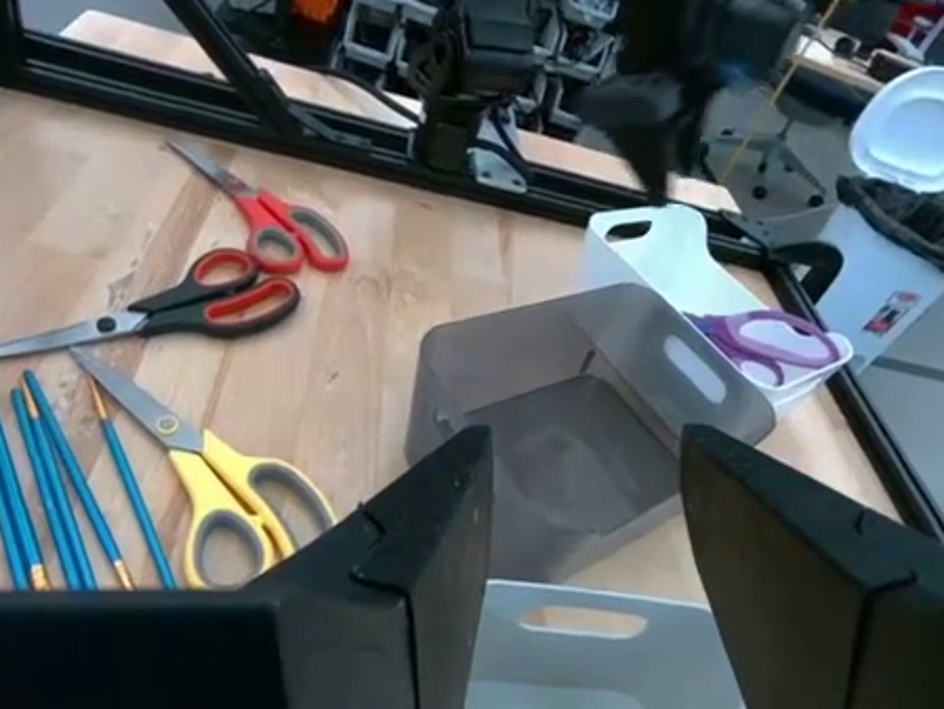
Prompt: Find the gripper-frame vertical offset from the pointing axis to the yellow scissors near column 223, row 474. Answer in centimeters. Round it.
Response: down by 13

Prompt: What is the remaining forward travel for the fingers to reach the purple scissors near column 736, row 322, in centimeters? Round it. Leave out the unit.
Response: 40

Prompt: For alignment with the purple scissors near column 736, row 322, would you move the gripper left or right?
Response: right

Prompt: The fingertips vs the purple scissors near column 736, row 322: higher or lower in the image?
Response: Lower.

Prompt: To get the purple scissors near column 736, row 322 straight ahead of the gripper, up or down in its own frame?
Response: down

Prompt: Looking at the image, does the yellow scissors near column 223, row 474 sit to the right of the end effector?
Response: No.

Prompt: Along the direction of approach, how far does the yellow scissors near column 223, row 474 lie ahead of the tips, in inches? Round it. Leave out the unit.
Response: 8

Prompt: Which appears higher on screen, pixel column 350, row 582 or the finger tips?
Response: The finger tips.

